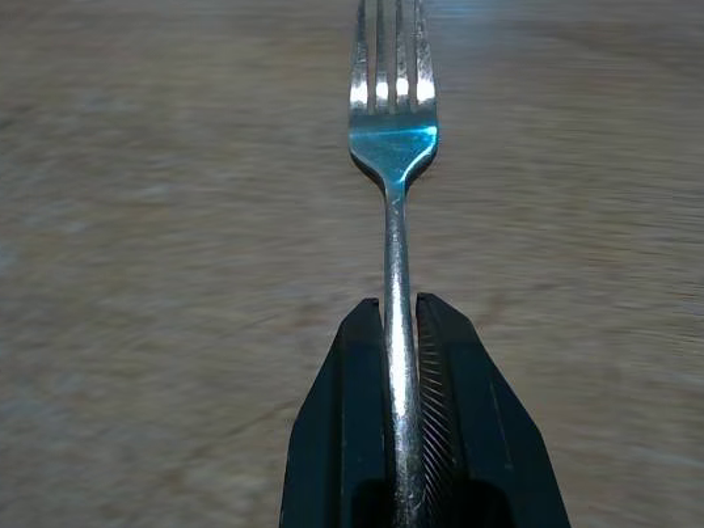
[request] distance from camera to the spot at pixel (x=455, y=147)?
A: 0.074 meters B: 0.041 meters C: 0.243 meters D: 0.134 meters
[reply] D: 0.134 meters
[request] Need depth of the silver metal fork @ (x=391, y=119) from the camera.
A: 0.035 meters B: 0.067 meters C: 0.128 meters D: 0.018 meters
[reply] C: 0.128 meters
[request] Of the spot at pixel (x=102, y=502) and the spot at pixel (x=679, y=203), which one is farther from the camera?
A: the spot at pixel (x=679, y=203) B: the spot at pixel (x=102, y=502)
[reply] A: the spot at pixel (x=679, y=203)
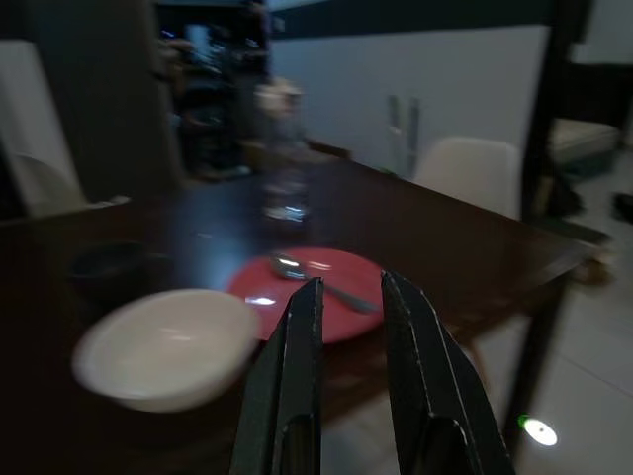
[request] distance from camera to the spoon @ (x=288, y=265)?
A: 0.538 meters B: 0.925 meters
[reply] A: 0.538 meters
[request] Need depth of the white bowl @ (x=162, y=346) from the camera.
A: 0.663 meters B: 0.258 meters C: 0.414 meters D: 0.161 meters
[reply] C: 0.414 meters
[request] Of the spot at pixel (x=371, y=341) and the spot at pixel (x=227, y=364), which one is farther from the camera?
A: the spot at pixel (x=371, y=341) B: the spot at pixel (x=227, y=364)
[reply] A: the spot at pixel (x=371, y=341)
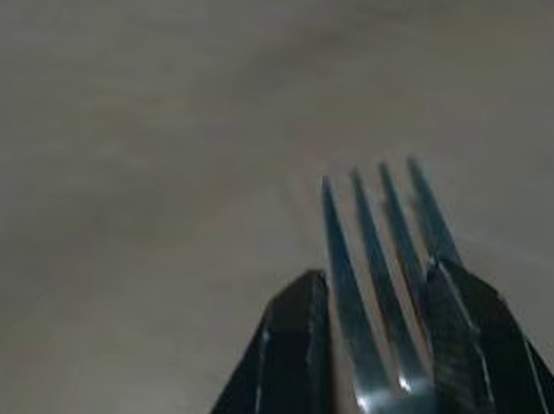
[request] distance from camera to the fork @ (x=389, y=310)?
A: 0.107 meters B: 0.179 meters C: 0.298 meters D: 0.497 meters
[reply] A: 0.107 meters
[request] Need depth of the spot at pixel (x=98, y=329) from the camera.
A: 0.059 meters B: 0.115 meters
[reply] B: 0.115 meters
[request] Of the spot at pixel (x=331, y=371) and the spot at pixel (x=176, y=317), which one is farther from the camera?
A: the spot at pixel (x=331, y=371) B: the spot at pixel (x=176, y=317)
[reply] B: the spot at pixel (x=176, y=317)
